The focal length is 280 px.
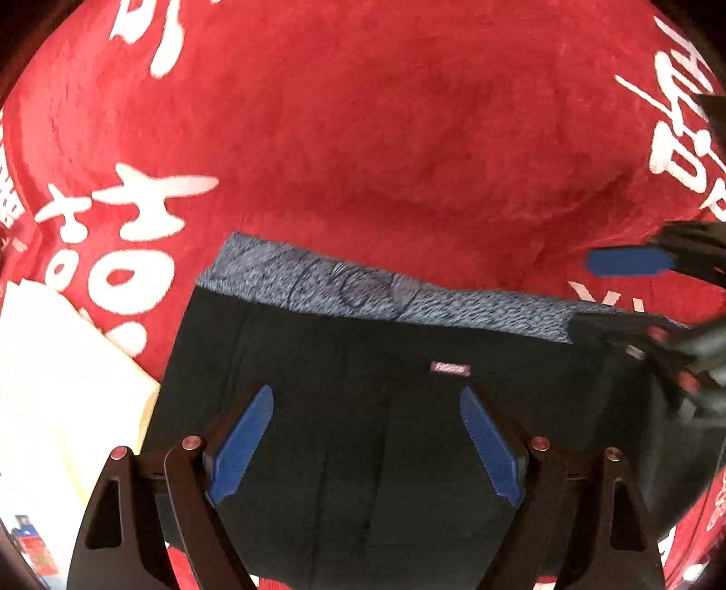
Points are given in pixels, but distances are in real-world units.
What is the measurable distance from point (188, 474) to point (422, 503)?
116 mm

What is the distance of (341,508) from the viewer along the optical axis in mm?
120

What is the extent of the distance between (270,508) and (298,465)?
0.03m

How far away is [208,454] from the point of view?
68 mm

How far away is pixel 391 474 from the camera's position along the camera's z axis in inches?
4.96

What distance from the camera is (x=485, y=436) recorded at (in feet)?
0.29

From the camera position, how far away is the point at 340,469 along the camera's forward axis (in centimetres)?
12.7

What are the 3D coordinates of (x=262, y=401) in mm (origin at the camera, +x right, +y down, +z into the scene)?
(-42, 38, 107)

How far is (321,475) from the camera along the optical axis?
12.5 centimetres

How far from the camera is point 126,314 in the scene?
0.17m

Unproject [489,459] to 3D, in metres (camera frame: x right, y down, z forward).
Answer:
(0.045, 0.054, 0.083)

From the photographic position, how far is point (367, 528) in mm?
116

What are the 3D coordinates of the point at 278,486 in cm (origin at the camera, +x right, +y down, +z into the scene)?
(-4.6, 9.3, 12.2)

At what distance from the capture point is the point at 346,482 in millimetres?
125
